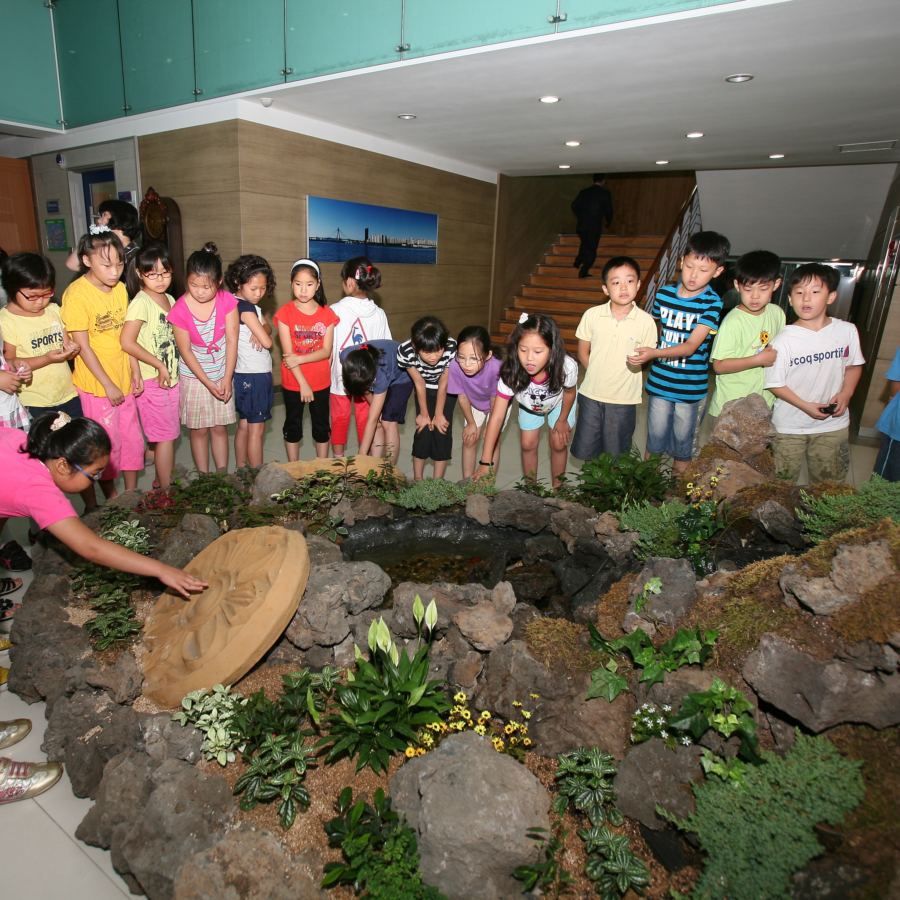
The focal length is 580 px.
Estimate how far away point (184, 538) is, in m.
2.87
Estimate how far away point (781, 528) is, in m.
2.40
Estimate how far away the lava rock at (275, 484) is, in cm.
336.3
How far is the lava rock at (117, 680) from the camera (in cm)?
219.3
